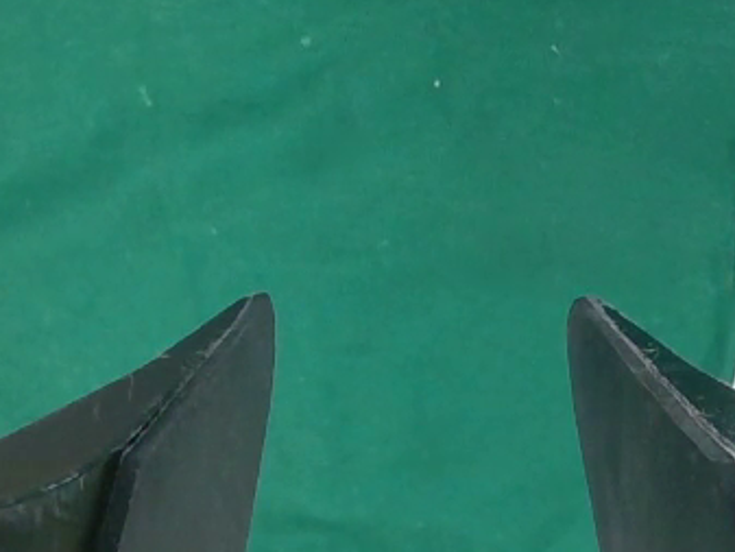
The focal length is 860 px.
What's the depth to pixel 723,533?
3 inches

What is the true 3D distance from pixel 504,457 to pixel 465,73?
6 inches

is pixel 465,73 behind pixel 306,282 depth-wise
Nope

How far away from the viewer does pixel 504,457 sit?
12 inches

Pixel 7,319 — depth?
14 inches

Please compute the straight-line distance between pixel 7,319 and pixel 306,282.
5 inches

